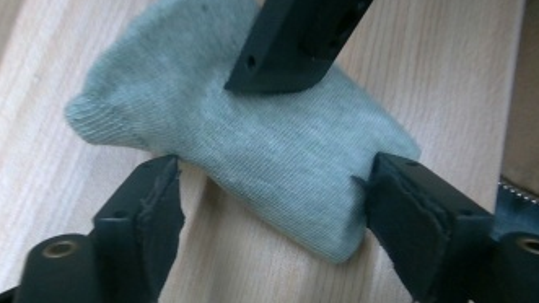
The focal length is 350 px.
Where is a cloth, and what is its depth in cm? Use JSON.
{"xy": [282, 147], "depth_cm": 9.9}
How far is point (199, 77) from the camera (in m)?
0.098
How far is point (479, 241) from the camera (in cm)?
6.2
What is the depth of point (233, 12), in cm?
9.7
